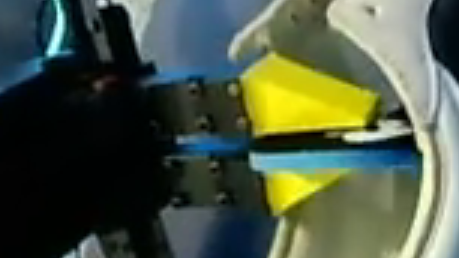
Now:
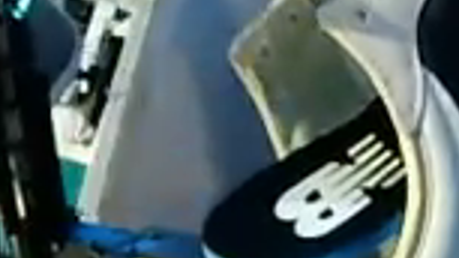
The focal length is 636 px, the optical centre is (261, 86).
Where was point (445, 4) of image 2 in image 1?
[454, 1]
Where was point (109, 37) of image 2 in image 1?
hidden
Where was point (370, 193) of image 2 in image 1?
moved
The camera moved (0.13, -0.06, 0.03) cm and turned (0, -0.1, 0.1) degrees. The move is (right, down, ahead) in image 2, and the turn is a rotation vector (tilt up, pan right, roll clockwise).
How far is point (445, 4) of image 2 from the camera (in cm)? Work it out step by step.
In image 1: (454, 1)
Lens distortion: too large to triangulate
Depth ~ 19.3 cm
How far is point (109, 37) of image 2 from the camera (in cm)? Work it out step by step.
In image 1: hidden, so can't triangulate
Depth ~ 171.3 cm
